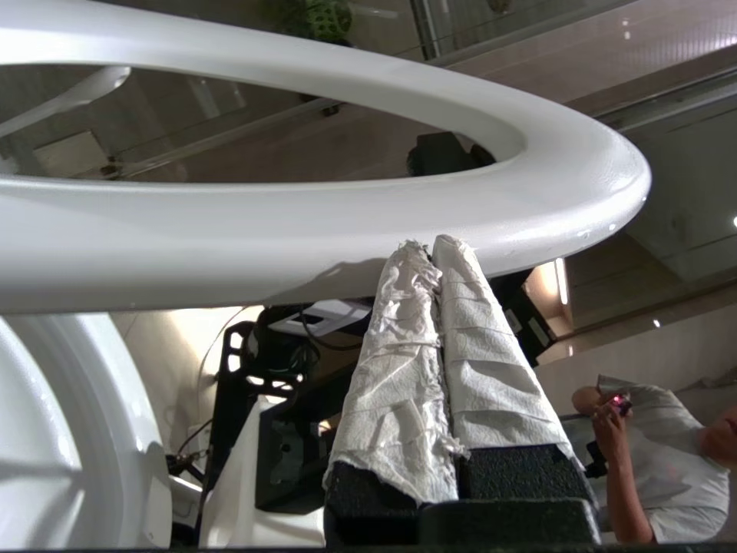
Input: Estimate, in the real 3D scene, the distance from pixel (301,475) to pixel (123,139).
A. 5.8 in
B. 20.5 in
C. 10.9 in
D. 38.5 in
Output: B.
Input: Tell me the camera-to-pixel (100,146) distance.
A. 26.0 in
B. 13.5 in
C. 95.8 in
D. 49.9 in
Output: A.
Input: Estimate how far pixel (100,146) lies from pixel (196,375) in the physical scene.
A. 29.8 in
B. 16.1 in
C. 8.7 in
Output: A.
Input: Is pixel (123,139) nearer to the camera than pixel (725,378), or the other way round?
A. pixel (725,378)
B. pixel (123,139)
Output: B.
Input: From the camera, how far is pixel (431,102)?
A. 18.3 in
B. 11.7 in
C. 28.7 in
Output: B.
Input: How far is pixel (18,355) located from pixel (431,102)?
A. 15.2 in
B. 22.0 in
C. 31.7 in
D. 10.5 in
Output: A.
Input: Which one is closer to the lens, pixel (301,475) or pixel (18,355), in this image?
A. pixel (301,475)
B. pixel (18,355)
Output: A.
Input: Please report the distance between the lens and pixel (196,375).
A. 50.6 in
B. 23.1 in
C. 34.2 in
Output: A.
